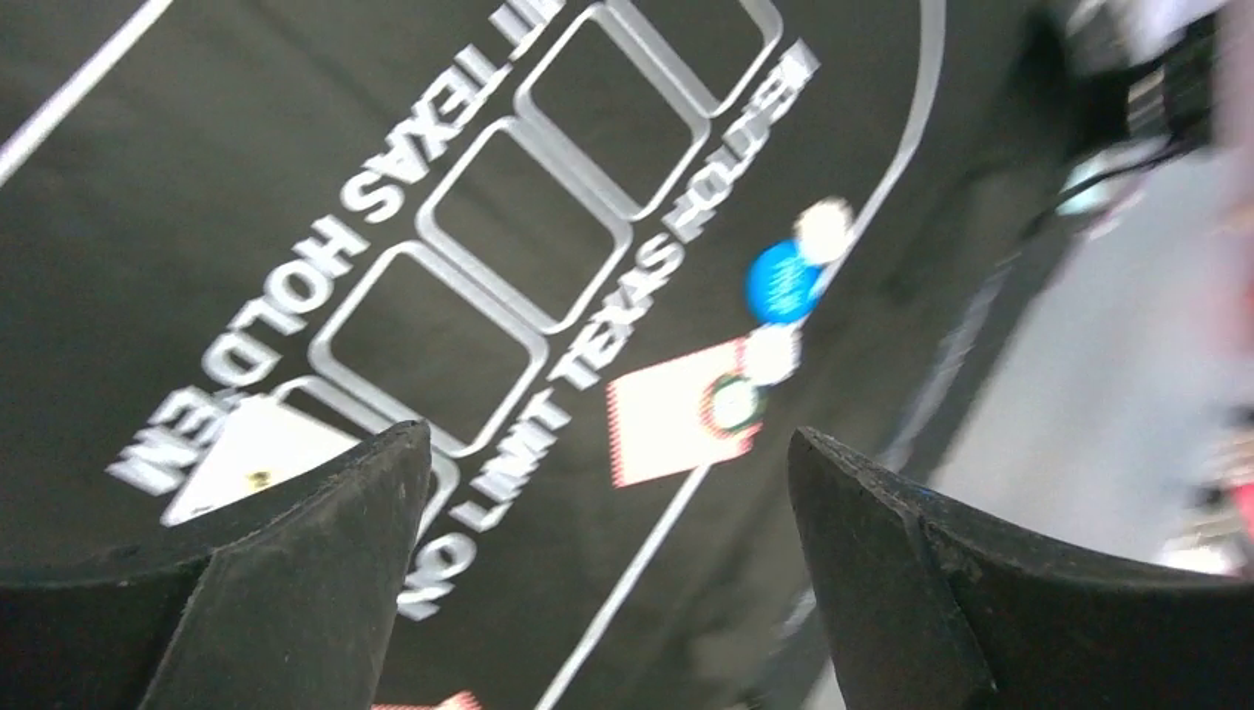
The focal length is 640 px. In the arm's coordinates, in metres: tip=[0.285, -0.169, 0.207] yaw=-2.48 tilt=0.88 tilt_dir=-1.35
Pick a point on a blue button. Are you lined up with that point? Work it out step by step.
Blue button: at (781, 274)
Where the gripper would land, going straight down: (435, 359)
Offset right in the picture ~ 0.211 m
Offset up in the picture ~ 0.043 m
Picture right, in the arm's axes = (cos(yaw), sin(yaw)) = (cos(-2.48), sin(-2.48)) = (-0.789, -0.614)
Picture up, in the arm's axes = (-sin(yaw), cos(yaw)) = (0.614, -0.789)
Move = offset right * picture right + offset up * picture up = 0.211 * (-0.789, -0.614) + 0.043 * (0.614, -0.789) = (-0.140, -0.163) m
Target = tip + move = (0.285, -0.169) + (-0.140, -0.163) = (0.145, -0.332) m
Length of the move = sqrt((-0.140)**2 + (-0.163)**2) = 0.215 m
Lined up (within 0.02 m)? 0.215 >= 0.02, so no
